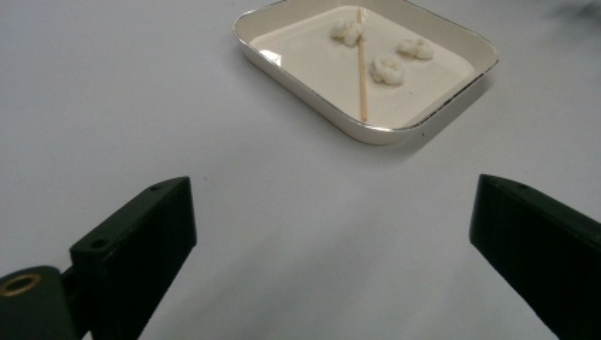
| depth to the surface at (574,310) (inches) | 2.4 |
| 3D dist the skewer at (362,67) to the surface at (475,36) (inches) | 3.7 |
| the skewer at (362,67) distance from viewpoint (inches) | 8.6 |
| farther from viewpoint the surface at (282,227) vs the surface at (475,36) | surface at (475,36) |
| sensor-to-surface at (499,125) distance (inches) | 7.8 |
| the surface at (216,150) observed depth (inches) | 6.5 |
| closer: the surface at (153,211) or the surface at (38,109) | surface at (153,211) |
